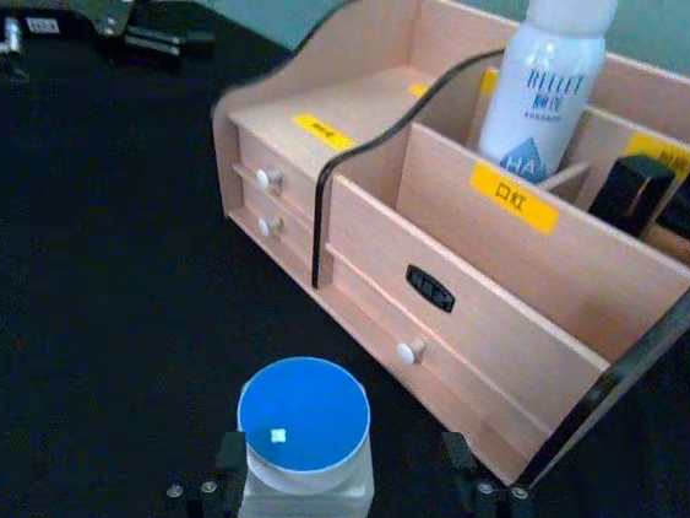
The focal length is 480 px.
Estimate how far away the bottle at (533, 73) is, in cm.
22.4
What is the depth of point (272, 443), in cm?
18.6
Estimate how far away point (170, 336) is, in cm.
29.3
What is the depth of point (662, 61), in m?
0.34
